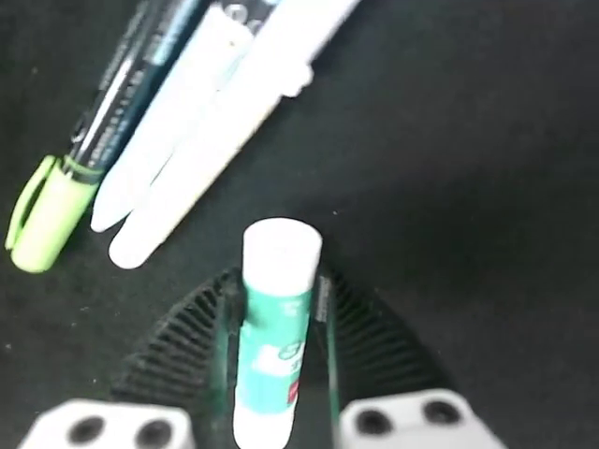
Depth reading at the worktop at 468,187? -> The z-distance from the camera to the worktop at 468,187 is 121 millimeters.
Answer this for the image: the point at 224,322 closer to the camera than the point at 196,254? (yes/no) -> yes
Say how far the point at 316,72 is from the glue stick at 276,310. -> The direct distance between the point at 316,72 and the glue stick at 276,310 works out to 66 millimeters.
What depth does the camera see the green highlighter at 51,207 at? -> Judging by eye, the green highlighter at 51,207 is 124 millimeters from the camera.
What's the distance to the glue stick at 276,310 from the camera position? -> The estimated depth of the glue stick at 276,310 from the camera is 121 millimeters.
